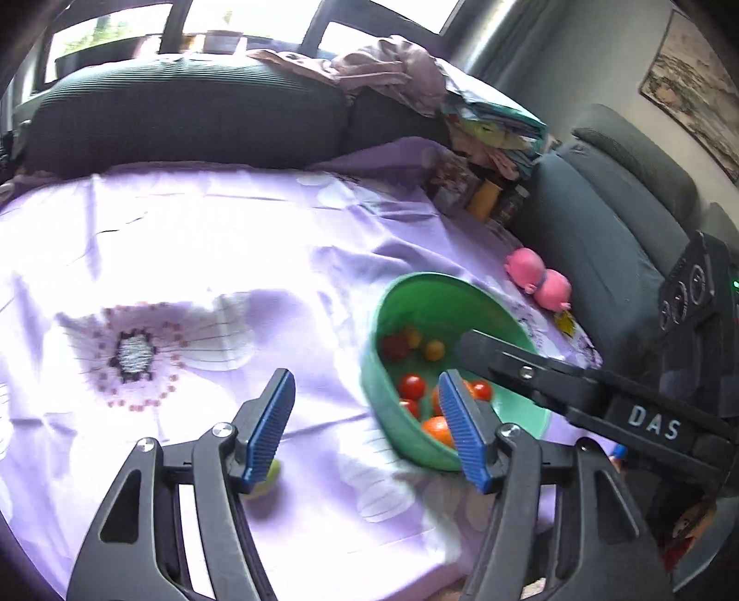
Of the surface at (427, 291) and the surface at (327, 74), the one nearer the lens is the surface at (427, 291).
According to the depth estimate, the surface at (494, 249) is 63.0 centimetres from the camera.
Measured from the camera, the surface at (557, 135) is 88.9 centimetres away.
